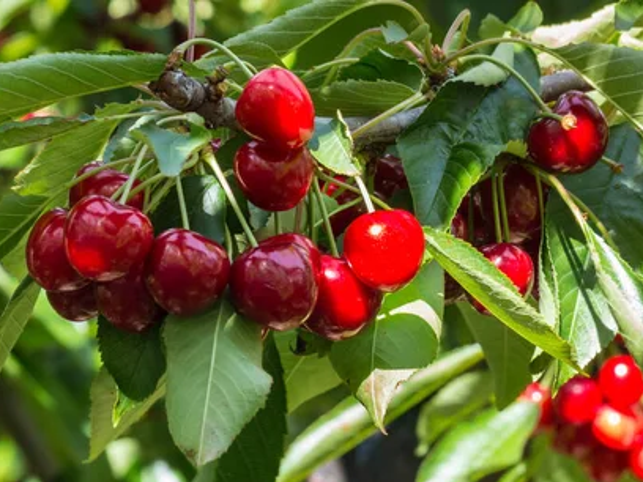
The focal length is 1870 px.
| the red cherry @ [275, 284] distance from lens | 0.48 m |
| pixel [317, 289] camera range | 0.50 m |
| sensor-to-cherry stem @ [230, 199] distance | 0.51 m |
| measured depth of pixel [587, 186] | 0.56 m |
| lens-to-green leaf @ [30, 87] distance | 0.49 m |
